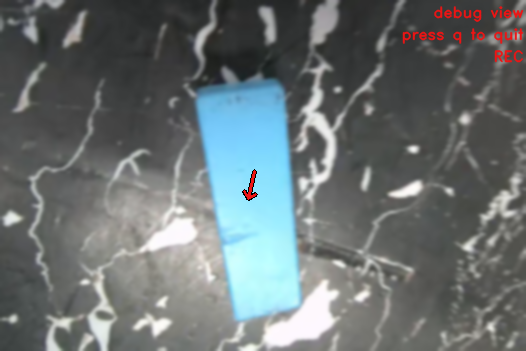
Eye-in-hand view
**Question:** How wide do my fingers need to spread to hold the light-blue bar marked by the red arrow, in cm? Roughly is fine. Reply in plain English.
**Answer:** To grasp the light-blue bar marked by the red arrow, the gripper must open about 3 cm.

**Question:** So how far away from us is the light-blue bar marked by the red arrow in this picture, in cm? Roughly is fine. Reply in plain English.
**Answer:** The light-blue bar marked by the red arrow has a depth from the camera of 14 cm.

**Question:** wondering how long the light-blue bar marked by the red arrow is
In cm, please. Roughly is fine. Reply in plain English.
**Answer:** The longest measurement of the light-blue bar marked by the red arrow is around 9 cm.

